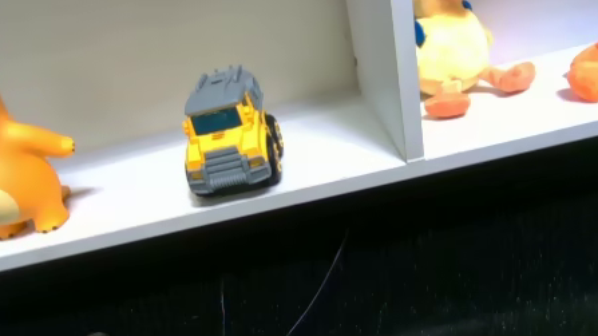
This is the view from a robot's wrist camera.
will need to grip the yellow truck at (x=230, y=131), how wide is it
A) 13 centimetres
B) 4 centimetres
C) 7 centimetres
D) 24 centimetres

C

